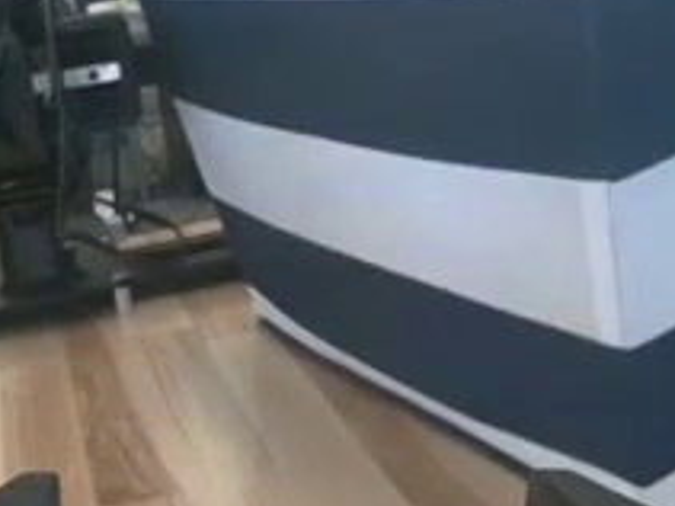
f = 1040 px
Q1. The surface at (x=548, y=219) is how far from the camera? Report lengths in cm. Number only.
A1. 37.9

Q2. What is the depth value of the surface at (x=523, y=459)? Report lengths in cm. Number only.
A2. 47.2

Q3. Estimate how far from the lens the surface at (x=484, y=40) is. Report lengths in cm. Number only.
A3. 35.6

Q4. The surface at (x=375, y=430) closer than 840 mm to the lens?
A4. yep

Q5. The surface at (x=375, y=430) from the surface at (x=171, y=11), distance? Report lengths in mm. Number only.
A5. 237

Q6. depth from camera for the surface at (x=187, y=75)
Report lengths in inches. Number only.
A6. 21.9

